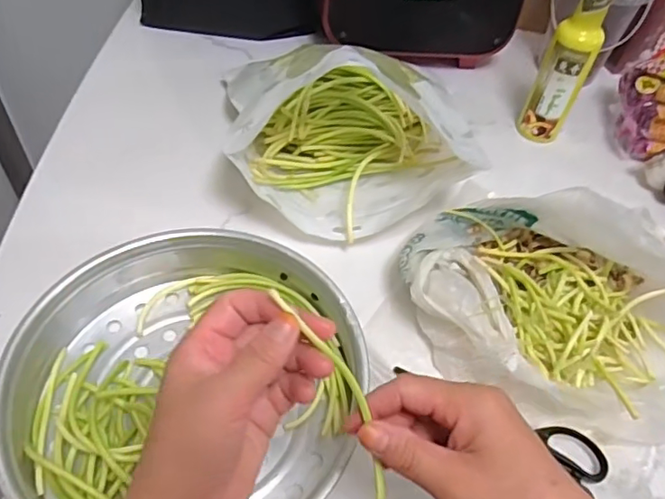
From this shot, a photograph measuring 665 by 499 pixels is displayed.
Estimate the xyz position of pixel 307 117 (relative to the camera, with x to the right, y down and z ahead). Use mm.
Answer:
(-27, -139, 586)

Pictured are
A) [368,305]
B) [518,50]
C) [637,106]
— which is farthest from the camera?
[518,50]

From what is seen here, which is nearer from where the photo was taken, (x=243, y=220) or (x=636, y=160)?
(x=243, y=220)

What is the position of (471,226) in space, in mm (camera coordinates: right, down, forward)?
(138, -22, 551)

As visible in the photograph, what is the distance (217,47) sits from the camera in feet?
2.576

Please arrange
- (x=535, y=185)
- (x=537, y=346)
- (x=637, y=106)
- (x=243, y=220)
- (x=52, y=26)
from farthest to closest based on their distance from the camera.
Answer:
(x=52, y=26)
(x=535, y=185)
(x=637, y=106)
(x=243, y=220)
(x=537, y=346)

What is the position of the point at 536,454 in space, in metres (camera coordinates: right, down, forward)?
(0.101, 0.101, 0.275)

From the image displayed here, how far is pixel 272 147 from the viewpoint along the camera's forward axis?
1.913ft

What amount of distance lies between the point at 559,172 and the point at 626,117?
0.097 m

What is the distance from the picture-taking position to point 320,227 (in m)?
0.544

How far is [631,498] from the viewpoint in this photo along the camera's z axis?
16.75 inches

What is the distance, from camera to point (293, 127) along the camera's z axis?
1.907 ft

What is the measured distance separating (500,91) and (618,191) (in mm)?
212

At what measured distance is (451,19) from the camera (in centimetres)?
72.3

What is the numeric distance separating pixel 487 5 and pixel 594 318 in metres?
0.437

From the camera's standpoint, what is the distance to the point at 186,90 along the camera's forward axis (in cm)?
84.4

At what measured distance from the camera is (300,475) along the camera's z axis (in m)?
0.418

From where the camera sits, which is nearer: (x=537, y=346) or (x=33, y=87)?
(x=537, y=346)

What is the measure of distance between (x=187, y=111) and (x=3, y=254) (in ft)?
1.302

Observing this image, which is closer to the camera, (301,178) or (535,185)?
(301,178)

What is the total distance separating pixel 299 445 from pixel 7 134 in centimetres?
104.3

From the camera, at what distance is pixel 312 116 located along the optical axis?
59.6 cm

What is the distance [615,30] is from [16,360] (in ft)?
2.578
